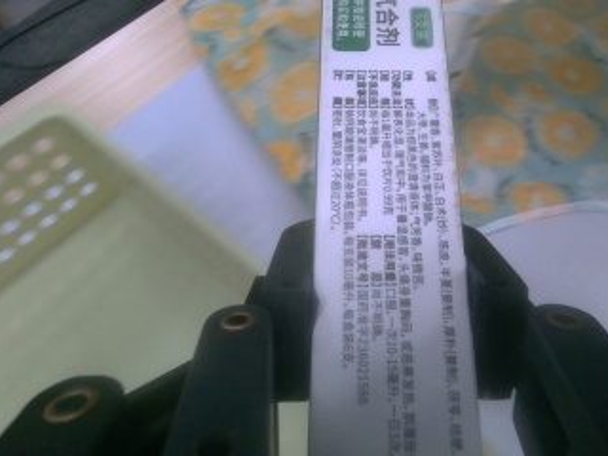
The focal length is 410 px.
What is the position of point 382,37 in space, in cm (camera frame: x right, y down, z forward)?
(2.0, -4.8, 10.1)

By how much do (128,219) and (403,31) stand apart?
242 millimetres

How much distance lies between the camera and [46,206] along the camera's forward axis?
10.45 inches

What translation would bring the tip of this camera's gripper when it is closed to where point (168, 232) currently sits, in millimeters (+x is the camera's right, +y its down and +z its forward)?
(-109, -4, 170)

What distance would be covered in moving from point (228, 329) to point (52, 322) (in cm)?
24.8

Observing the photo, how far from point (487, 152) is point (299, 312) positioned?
11.45 inches

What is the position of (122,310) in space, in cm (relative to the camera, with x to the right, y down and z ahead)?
(-11.3, 5.2, 26.9)

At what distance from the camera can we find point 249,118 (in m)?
0.327

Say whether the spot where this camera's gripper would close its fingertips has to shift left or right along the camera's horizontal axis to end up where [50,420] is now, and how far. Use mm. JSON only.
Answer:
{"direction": "left", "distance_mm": 52}

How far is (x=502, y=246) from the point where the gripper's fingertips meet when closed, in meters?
0.209

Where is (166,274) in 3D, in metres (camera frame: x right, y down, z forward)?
(-0.089, 0.030, 0.278)

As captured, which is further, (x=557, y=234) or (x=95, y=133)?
(x=557, y=234)

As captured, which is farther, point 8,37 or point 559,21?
point 8,37

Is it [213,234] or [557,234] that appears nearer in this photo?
[213,234]

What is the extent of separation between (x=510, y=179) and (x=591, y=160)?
0.075 metres

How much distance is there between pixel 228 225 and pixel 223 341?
0.234 meters

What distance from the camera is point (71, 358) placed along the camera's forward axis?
0.847 ft

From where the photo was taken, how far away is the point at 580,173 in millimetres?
304

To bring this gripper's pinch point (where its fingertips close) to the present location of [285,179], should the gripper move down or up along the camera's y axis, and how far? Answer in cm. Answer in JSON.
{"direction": "up", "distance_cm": 4.3}

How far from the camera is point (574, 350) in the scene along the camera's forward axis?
0.058 metres

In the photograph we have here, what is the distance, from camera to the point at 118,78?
37.4cm

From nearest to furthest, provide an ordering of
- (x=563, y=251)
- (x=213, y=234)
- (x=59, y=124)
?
(x=213, y=234), (x=59, y=124), (x=563, y=251)

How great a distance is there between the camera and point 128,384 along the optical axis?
251 mm

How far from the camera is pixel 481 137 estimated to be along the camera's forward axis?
12.52 inches

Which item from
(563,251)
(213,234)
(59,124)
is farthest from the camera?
(563,251)

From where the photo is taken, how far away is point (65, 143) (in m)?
0.248
